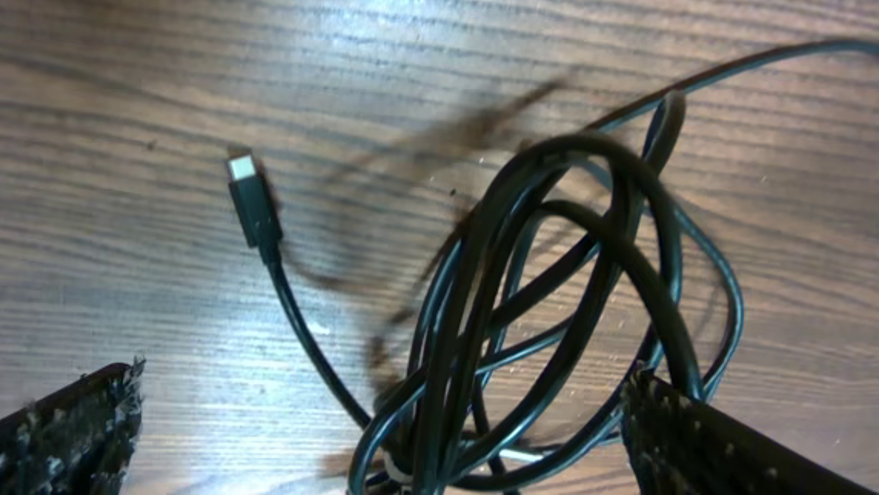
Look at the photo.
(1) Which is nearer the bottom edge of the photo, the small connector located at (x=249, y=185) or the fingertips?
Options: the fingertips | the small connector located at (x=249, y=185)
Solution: the fingertips
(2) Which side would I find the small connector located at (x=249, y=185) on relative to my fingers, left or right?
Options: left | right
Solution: left
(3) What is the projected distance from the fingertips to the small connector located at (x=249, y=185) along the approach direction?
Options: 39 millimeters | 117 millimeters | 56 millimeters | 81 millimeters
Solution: 81 millimeters
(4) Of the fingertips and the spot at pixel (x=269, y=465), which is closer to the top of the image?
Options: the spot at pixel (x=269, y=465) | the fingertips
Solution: the fingertips
